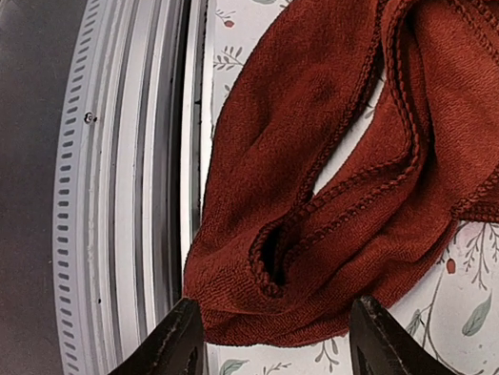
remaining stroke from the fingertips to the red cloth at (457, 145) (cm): 5
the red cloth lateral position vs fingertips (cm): right 8
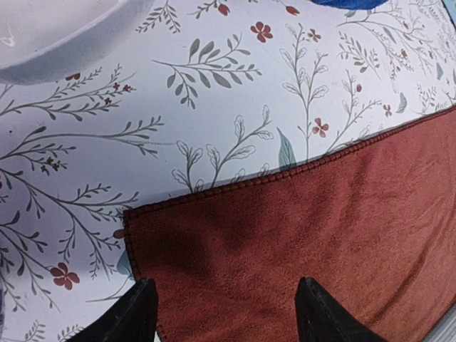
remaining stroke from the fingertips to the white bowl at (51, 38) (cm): 7
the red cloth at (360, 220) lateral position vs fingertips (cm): right 10
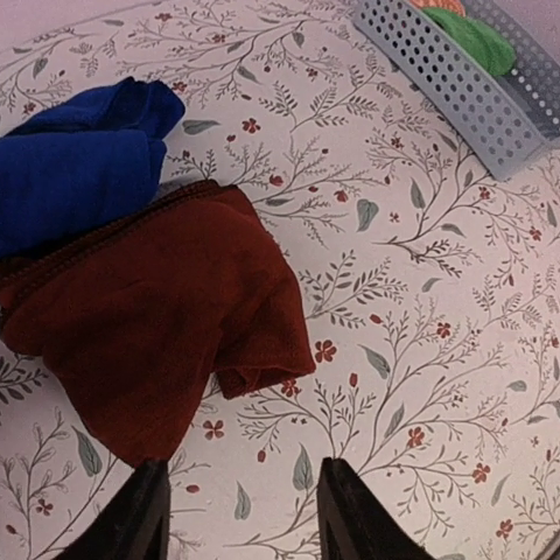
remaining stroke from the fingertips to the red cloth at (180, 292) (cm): 13
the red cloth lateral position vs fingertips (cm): left 3
